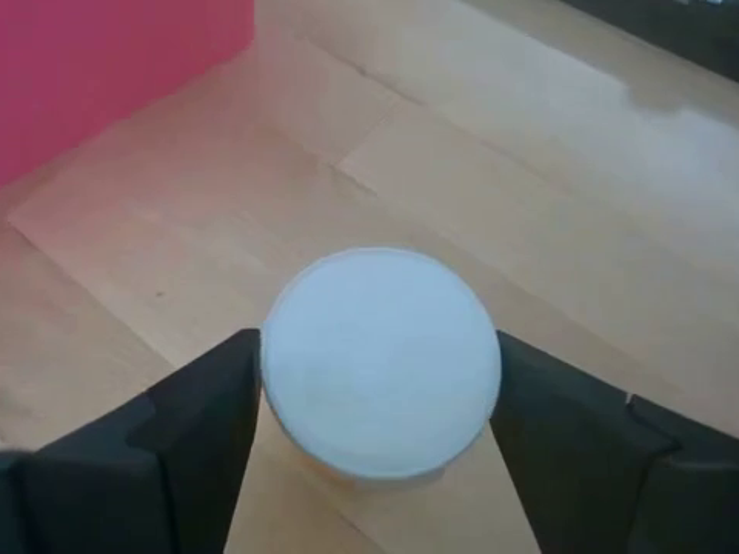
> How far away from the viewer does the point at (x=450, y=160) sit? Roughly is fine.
194 mm.
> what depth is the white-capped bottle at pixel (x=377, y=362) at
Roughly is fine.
90 mm.
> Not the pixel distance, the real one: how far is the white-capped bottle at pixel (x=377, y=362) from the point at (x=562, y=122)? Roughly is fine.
161 mm.
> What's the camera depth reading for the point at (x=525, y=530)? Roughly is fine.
138 mm.
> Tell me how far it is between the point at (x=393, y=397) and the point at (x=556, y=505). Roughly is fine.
30 mm.
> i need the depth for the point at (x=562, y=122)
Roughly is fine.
208 mm.
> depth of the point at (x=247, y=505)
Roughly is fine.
133 mm.
